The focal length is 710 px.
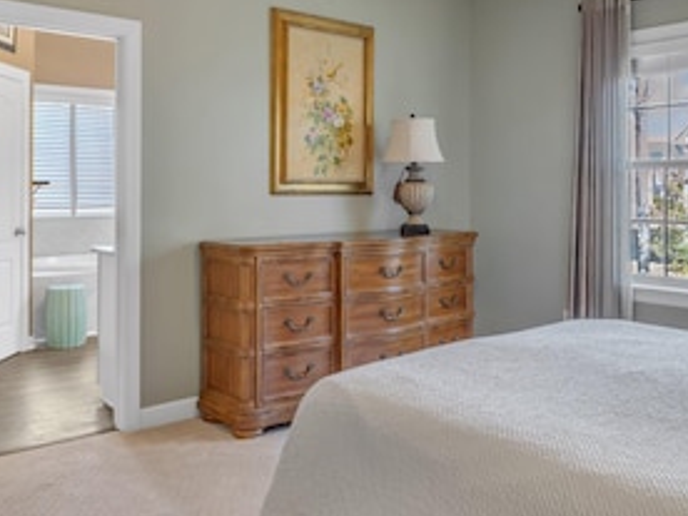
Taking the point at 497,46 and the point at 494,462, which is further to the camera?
the point at 497,46

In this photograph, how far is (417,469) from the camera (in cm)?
162

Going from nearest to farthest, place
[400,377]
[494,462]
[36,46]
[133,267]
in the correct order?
[494,462]
[400,377]
[133,267]
[36,46]

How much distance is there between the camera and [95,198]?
665 cm

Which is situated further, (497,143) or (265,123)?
(497,143)

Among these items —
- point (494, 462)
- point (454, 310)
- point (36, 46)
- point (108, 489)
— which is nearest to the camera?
point (494, 462)

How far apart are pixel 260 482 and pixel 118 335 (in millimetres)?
1149

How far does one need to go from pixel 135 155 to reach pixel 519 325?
283 cm

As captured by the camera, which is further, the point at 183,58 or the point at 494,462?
the point at 183,58

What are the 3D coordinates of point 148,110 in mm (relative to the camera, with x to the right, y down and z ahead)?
(-1030, -779, 3604)

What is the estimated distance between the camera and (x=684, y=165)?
417 cm

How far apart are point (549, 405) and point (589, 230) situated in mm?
2859

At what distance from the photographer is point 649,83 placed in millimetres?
4283

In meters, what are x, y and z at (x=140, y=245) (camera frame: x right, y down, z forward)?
(-1.06, -0.08, 3.65)

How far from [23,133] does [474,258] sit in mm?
3615

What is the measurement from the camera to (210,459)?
3394 mm

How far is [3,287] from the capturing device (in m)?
5.23

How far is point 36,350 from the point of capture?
18.3 ft

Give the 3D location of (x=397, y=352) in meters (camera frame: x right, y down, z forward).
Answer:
(0.30, 0.53, 4.15)

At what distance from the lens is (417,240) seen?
4168 mm

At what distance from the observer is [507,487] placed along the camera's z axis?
1.44 metres

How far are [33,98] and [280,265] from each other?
3637mm

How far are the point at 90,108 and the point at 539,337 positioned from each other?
17.7 ft
